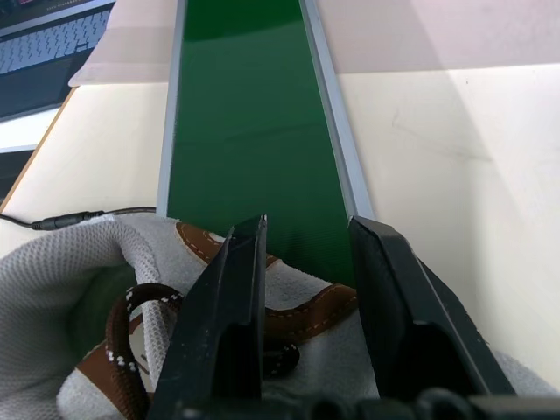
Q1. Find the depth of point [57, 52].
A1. 0.54 metres

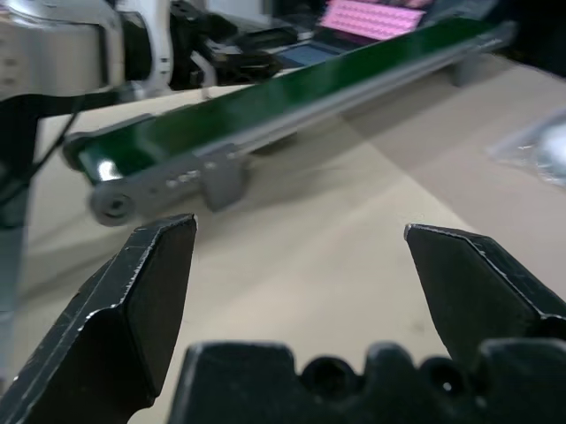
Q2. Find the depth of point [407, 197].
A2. 0.37 metres

